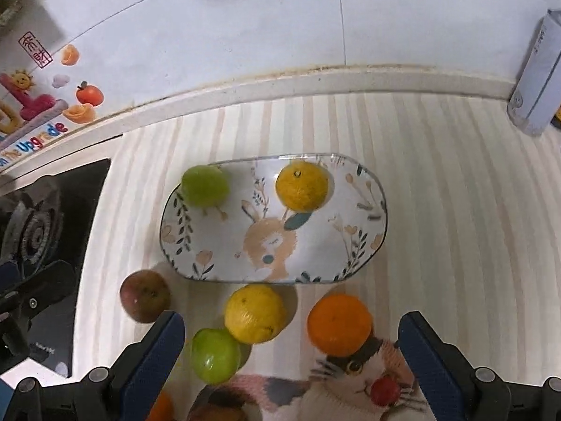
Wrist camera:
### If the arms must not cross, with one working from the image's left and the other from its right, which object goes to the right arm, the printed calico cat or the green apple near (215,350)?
The printed calico cat.

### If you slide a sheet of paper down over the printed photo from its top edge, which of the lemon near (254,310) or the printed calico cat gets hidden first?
The lemon.

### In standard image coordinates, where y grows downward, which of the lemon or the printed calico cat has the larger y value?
The printed calico cat.

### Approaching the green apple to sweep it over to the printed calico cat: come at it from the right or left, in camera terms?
Left.

